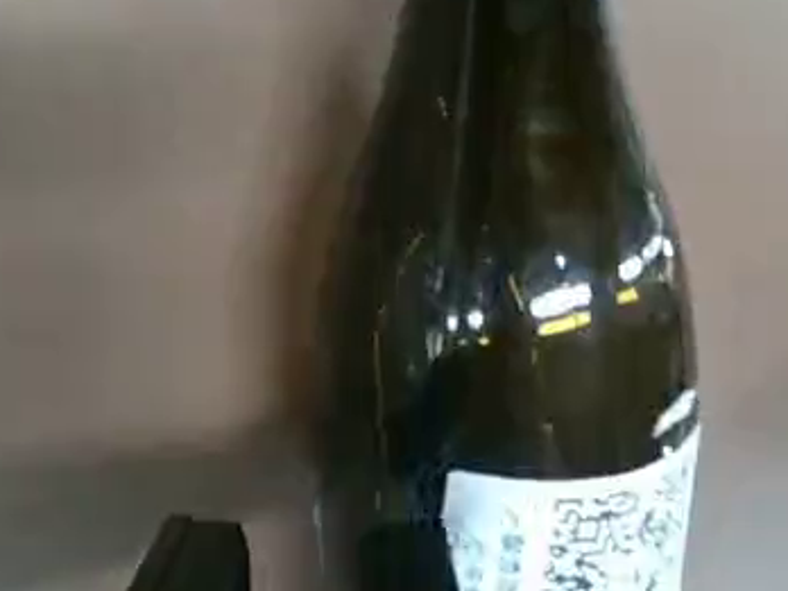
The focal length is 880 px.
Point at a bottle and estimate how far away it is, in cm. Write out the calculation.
Position in the image: (508, 388)
Edge pixels: (347, 207), (666, 207)
Size in the image = 666 - 347 = 319 px
Physical size ≈ 6.1 cm
Depth = focal length × physical size / size in the image = 880 × 6.1 / 319 = 16.8 cm
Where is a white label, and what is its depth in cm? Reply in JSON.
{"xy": [569, 567], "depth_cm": 16.5}
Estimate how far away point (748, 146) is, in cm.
29.2
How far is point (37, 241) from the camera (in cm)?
18.0
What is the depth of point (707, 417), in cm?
32.8
